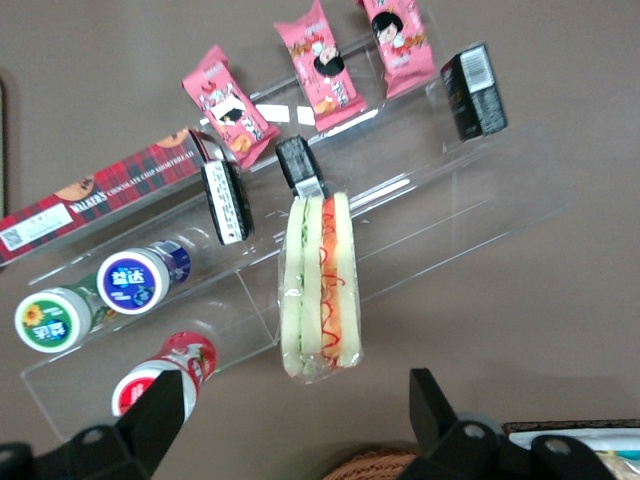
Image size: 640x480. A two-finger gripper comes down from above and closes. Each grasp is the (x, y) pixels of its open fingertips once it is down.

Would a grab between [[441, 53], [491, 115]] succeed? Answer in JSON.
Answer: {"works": false, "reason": "finger_hits_object"}

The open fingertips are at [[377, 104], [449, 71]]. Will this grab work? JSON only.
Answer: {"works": false, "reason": "finger_hits_object"}

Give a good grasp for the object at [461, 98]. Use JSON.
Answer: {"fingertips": [[459, 48], [479, 146]]}

